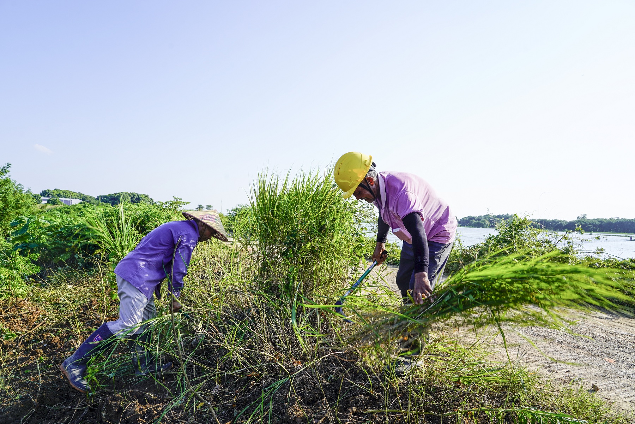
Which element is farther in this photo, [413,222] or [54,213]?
[54,213]

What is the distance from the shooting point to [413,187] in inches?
98.5

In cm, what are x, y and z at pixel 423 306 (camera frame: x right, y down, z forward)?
(66, 59, 202)

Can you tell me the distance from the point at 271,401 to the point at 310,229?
1319 millimetres

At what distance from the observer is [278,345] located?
8.16ft

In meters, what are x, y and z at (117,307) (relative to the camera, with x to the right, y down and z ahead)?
(-2.42, 1.16, 3.93)

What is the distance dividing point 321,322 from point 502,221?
6292mm

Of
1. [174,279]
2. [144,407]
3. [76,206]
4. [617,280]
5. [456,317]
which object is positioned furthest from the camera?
[76,206]

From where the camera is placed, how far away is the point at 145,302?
2736 mm

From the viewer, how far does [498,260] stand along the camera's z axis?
1.84m

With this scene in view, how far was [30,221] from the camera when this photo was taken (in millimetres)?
5676

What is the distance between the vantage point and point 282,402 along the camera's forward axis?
7.28 ft

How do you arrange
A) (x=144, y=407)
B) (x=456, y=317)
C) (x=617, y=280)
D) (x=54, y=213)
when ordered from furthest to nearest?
1. (x=54, y=213)
2. (x=144, y=407)
3. (x=456, y=317)
4. (x=617, y=280)

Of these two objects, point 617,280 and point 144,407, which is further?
point 144,407

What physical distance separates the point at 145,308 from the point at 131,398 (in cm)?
89

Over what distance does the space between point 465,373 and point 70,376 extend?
3.02m

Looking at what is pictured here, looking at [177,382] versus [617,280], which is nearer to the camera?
[617,280]

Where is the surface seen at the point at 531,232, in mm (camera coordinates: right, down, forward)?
(4239, 403, 6441)

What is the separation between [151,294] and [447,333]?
2562 mm

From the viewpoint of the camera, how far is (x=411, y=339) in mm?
2129

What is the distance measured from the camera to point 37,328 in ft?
12.1

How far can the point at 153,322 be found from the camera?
9.27 feet

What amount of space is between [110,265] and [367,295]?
3.36m
